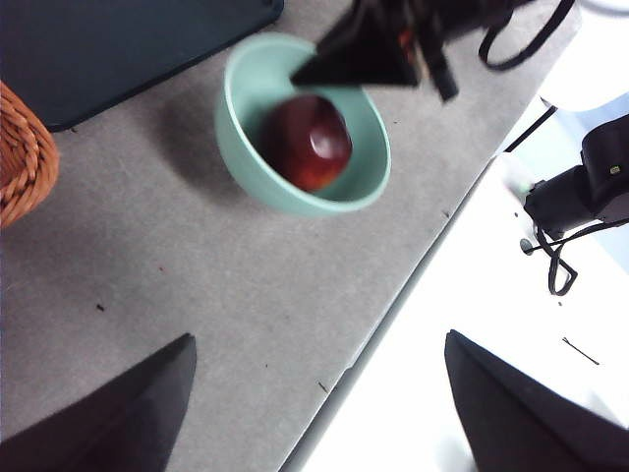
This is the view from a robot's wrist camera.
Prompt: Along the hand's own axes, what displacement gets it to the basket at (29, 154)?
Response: Left 14.8cm, up 3.0cm and forward 12.1cm

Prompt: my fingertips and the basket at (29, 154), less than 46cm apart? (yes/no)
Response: Yes

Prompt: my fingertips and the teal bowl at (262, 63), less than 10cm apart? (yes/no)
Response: No

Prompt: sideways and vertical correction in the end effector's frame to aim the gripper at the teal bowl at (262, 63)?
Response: Left 4.0cm and up 7.5cm

